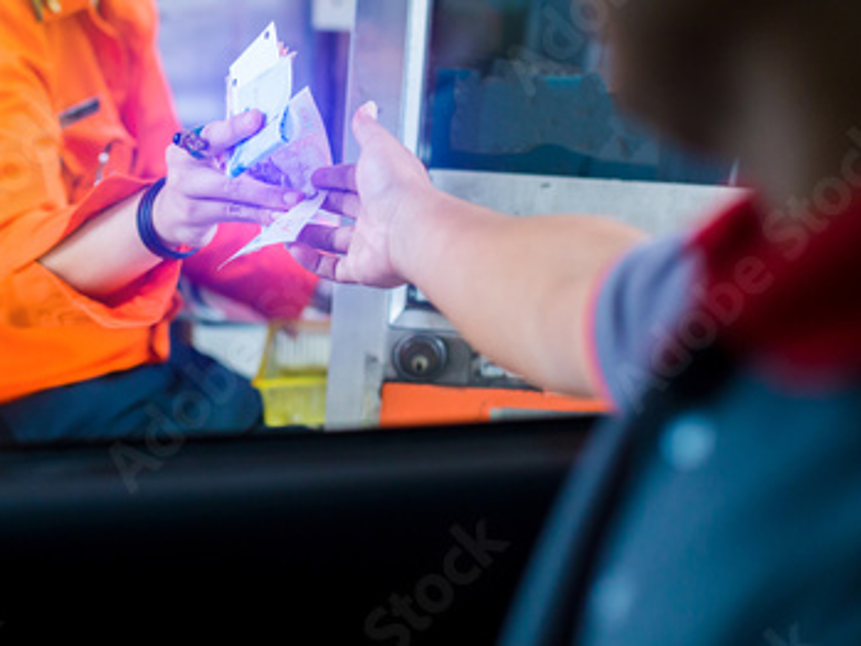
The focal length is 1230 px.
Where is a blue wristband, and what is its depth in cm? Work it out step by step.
Pixel: (149, 225)
Opposite edges: (144, 193), (166, 257)
Size in the image = √((166 − 144)² + (257 − 193)²) = 68 px
Actual size ≈ 6.5 cm
Distance = focal length × actual size ÷ size in the image = 1230 × 6.5 ÷ 68 = 117.6 cm
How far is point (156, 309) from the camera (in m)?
1.205
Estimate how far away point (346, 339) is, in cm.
126.0
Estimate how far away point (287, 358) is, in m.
1.249
